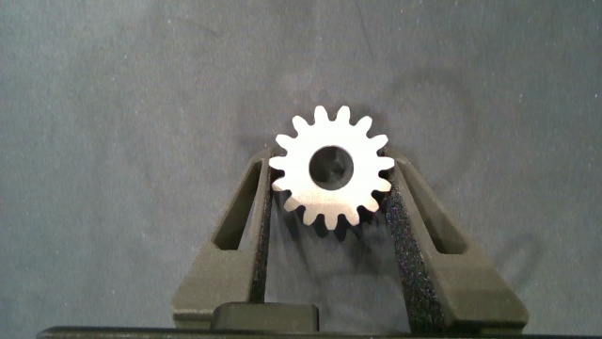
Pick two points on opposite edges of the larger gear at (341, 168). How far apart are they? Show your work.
True size ≈ 4.1 cm
Endpoints: (274, 168), (389, 168)
Apparent size = 389 - 274 = 115 px
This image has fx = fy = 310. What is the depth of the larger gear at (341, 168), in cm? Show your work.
Distance from the camera = focal length · true size / apparent size = 310 · 4.1 / 115 = 11.1 cm
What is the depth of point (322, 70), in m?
0.124
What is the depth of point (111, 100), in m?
0.127
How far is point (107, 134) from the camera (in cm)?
12.8
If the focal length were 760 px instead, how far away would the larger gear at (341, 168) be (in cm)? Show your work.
Distance from the camera = focal length · true size / apparent size = 760 · 4.1 / 115 = 27.1 cm
